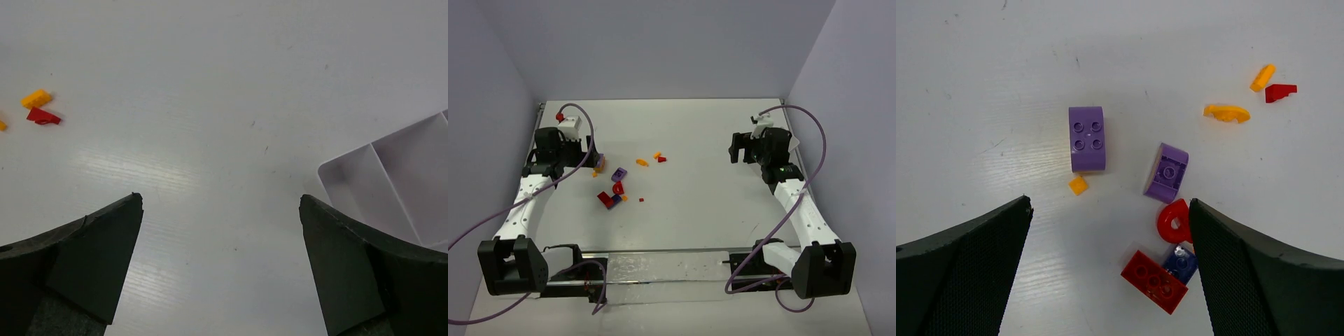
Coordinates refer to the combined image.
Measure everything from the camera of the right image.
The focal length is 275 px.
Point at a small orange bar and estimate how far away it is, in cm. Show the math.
Pixel: (1262, 78)
Opposite edges: (1254, 91), (1271, 64)
Size in the image = sqrt((1271 - 1254)^2 + (91 - 64)^2) = 32 px
Physical size ≈ 3.7 cm
Distance from the camera = focal length * physical size / size in the image = 275 * 3.7 / 32 = 31.8 cm
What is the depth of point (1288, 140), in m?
0.342
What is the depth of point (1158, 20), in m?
0.326
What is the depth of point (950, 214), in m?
0.283
